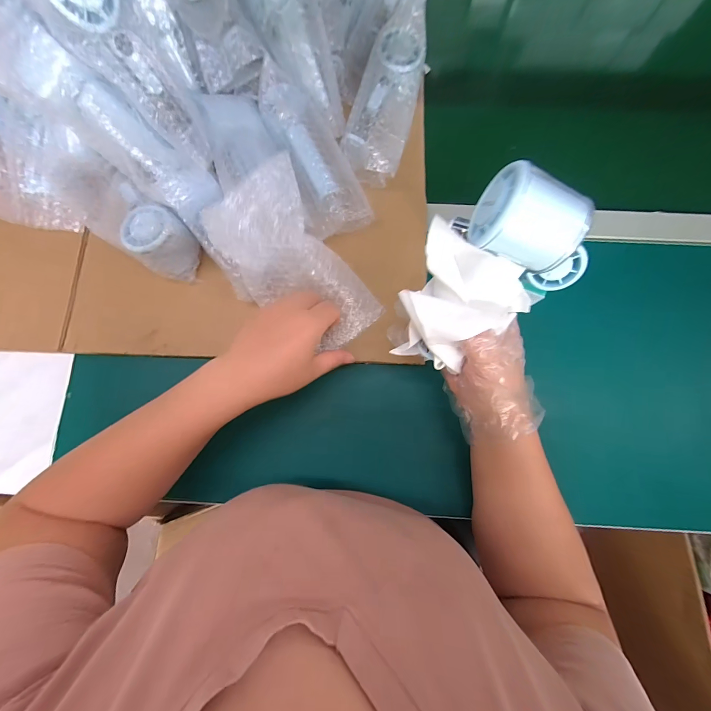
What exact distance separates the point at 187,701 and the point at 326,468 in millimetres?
267

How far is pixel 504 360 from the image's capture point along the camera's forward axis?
9.66 inches

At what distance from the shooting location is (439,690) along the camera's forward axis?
0.17 m

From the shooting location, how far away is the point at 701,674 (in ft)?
1.96

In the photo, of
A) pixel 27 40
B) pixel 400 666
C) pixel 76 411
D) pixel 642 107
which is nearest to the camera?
pixel 400 666

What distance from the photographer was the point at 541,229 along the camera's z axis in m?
0.20

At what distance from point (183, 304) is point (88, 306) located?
123mm

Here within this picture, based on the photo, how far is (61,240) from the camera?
394mm

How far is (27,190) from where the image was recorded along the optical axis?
1.233ft

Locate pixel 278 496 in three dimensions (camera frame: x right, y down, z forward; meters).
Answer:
(-0.063, 0.116, 0.258)

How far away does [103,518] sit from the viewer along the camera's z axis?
259 mm

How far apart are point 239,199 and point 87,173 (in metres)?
0.22

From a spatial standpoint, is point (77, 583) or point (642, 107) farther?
point (642, 107)

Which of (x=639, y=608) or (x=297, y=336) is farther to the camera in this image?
(x=639, y=608)

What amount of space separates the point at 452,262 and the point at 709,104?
0.77 meters

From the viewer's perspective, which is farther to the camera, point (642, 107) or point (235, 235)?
point (642, 107)

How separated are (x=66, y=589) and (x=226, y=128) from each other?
17.46 inches

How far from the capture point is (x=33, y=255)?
390 mm

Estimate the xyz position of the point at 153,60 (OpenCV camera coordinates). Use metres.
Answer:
(-0.200, -0.292, 0.310)

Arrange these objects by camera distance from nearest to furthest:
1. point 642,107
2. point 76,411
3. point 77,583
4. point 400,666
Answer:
point 400,666
point 77,583
point 76,411
point 642,107

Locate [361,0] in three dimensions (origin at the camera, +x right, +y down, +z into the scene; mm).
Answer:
(8, -461, 407)

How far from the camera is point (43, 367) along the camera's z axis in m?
0.38

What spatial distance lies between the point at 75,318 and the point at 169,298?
0.12 metres
